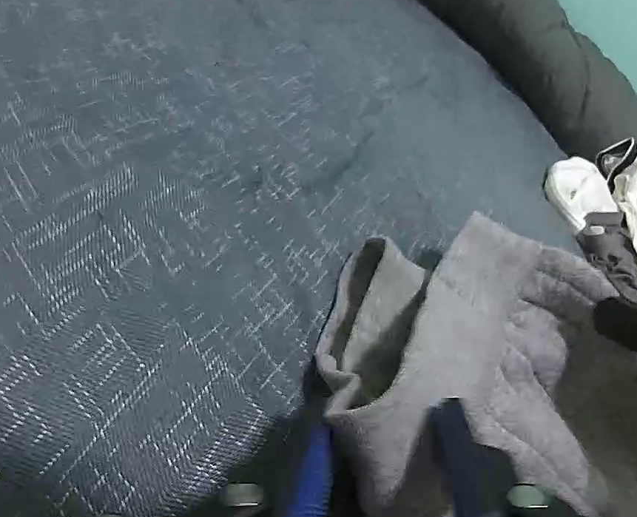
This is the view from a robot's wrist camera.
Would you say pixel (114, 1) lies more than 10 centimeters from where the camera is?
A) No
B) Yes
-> B
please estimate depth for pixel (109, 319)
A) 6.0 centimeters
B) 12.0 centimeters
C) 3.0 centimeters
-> B
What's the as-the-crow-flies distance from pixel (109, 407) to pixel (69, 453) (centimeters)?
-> 1.7 centimeters.
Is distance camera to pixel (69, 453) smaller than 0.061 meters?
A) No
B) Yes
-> A
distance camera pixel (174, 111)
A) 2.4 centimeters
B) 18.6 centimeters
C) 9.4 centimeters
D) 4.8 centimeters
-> B
